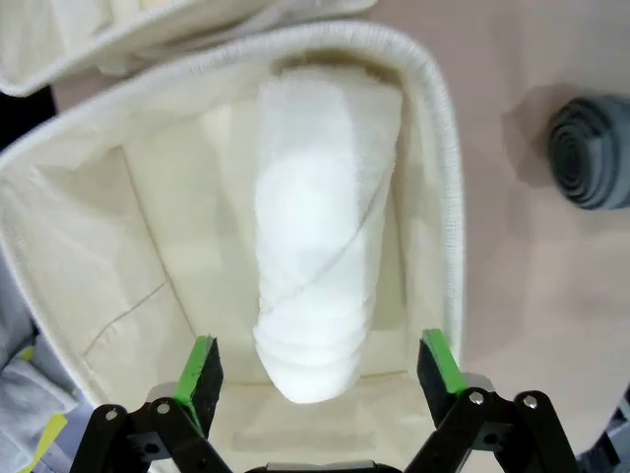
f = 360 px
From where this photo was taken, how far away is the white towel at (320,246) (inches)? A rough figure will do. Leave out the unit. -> 7
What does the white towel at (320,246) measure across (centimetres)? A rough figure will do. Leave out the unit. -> 7
